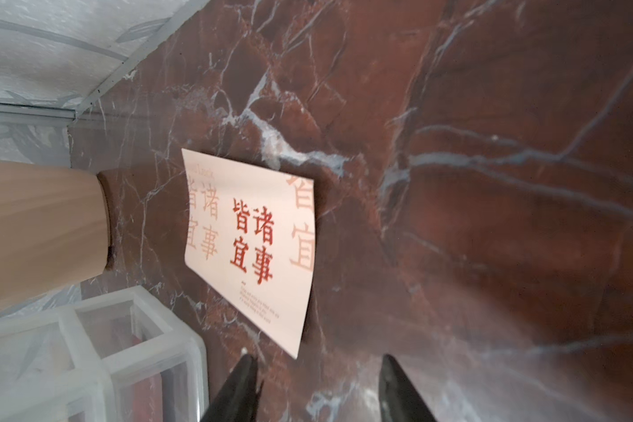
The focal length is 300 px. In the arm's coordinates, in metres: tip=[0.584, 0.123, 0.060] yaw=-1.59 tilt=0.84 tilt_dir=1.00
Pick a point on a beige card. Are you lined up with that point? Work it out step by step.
Beige card: at (251, 222)
Going straight down, the gripper lands at: (391, 317)
Error right in the picture ≈ -0.100 m
Error up in the picture ≈ 0.029 m
Picture right, in the arm's axes = (cos(yaw), sin(yaw)) = (cos(-1.59), sin(-1.59)) = (-0.019, -1.000)
Picture up, in the arm's axes = (-sin(yaw), cos(yaw)) = (1.000, -0.019)
Move = error right * picture right + error up * picture up = -0.100 * (-0.019, -1.000) + 0.029 * (1.000, -0.019) = (0.031, 0.099) m
Target = tip + move = (0.584, 0.123) + (0.031, 0.099) = (0.615, 0.222) m
Distance to move = sqrt(0.031^2 + 0.099^2) = 0.104 m
Lined up (within 0.02 m)? 0.104 >= 0.02, so no
